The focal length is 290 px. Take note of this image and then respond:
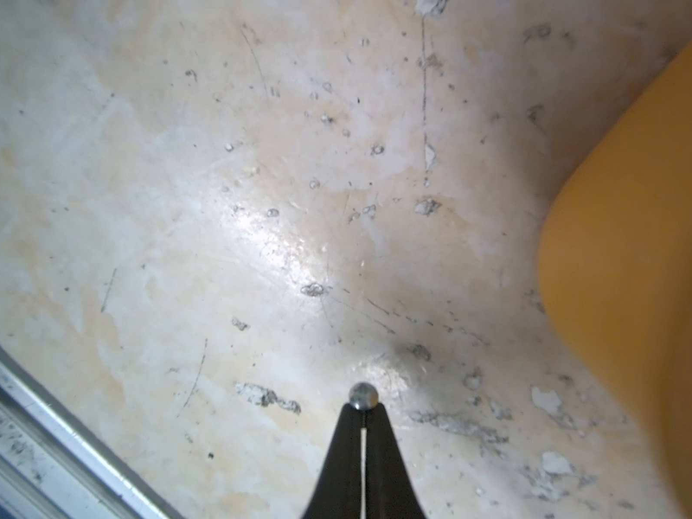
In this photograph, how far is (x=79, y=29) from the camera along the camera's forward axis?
99 mm

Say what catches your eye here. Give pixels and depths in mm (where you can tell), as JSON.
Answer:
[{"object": "box", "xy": [647, 269]}, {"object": "screw", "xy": [363, 396], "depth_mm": 96}]

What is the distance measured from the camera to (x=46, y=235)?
11.6 centimetres

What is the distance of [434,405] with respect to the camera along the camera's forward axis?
0.119 metres

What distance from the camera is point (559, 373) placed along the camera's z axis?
4.39 inches

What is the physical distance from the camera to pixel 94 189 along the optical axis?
111 mm

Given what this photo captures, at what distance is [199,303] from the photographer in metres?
0.118

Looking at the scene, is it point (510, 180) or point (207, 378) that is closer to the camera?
point (510, 180)

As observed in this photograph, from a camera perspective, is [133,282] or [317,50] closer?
[317,50]

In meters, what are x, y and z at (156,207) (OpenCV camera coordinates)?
(-0.072, -0.019, 0.111)

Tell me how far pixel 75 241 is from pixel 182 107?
0.221 ft

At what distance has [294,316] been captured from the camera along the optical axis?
0.115 meters

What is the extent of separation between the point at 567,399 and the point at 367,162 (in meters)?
0.115

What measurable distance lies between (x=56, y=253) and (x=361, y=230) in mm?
124

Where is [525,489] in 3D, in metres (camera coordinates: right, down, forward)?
(0.076, 0.091, 0.124)

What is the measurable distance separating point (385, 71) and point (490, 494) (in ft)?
0.533

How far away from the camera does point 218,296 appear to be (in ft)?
0.381
